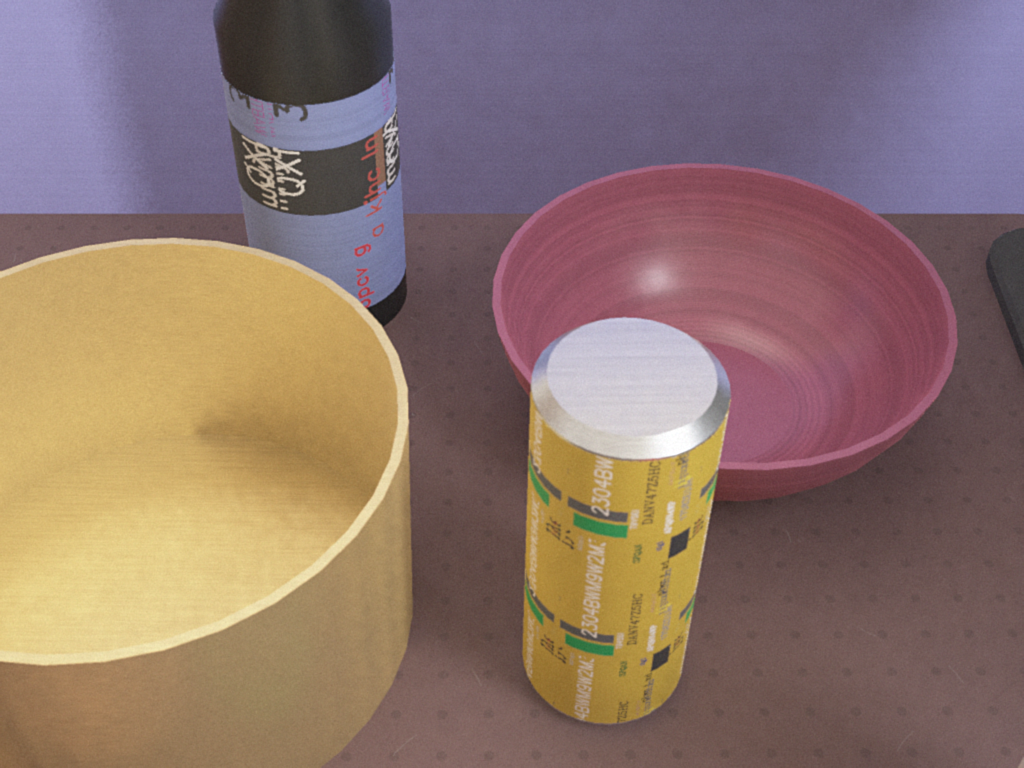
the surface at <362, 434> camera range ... 468 millimetres
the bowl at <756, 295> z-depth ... 558 millimetres
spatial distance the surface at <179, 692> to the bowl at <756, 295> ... 305 millimetres
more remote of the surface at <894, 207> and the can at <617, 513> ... the surface at <894, 207>
